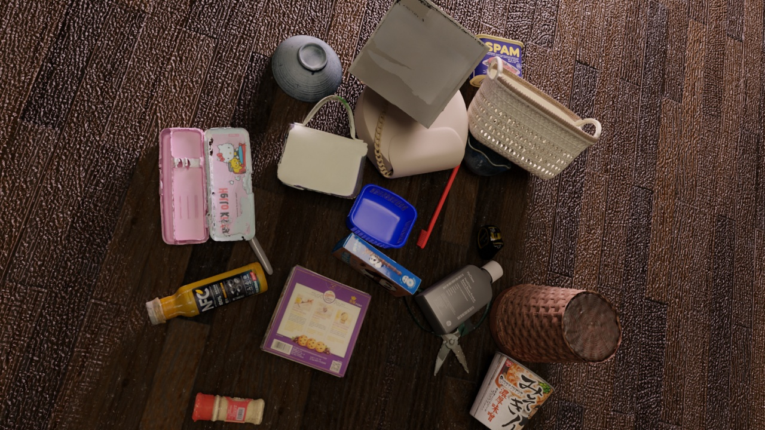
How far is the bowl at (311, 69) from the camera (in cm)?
102.3
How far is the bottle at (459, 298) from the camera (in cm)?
103.0
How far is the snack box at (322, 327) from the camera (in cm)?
92.1
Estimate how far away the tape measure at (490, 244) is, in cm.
107.2
